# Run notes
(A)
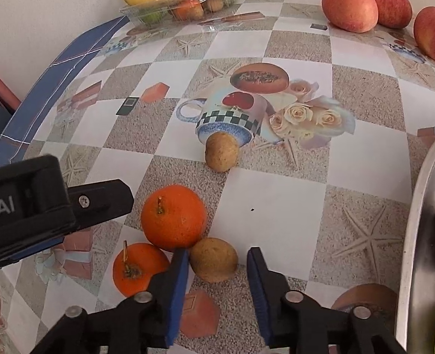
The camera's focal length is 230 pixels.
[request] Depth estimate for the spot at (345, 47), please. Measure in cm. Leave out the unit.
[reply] 18.7
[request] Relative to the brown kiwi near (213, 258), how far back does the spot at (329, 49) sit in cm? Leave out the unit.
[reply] 7.6
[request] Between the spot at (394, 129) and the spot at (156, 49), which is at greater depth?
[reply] spot at (156, 49)
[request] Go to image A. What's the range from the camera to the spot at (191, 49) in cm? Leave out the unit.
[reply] 24.3
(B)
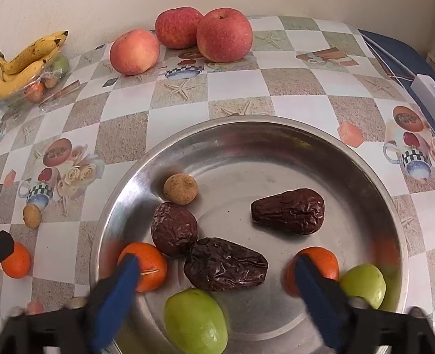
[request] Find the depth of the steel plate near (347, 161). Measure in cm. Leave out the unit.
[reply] 16.5
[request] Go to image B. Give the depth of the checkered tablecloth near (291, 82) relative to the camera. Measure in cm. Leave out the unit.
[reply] 24.5
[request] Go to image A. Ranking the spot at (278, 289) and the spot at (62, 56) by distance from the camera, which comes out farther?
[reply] spot at (62, 56)
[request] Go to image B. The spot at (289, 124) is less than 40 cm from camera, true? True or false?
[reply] True
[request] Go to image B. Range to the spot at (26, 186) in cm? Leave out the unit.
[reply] 22.5
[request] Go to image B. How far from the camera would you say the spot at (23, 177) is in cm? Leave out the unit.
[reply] 23.3
